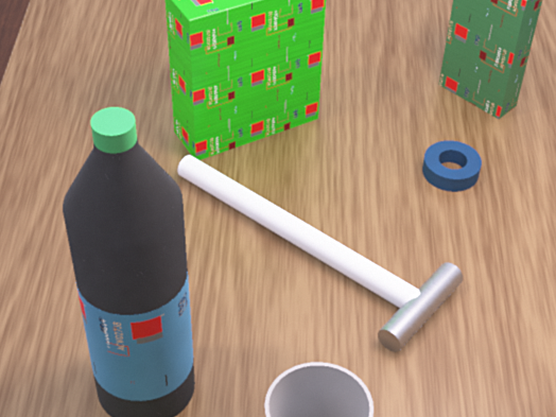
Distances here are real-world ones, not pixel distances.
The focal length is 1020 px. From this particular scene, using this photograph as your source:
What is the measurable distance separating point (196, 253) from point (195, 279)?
0.117ft

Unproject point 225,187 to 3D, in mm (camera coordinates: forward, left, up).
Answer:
(1075, 55, 22)

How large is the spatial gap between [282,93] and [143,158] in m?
0.43

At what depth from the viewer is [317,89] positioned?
1161mm

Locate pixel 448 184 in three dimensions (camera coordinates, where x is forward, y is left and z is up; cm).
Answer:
(110.6, -18.6, 2.7)

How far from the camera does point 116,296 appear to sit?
0.77 m

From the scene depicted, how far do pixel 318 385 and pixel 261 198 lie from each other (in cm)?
28.0

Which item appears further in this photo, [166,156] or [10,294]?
[166,156]

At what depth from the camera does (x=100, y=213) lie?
0.72m

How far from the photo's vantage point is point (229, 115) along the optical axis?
1117 millimetres

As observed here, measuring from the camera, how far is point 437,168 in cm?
111.1

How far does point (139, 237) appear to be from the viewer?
2.394 feet

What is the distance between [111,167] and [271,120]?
18.16 inches

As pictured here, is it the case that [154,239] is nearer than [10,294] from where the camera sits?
Yes

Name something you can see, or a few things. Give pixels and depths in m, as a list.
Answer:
- bottle (132, 275): 0.752 m
- hammer (335, 256): 1.011 m
- box (245, 54): 1.072 m

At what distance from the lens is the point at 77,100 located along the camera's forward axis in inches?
47.55

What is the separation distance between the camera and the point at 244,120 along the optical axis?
3.719 ft
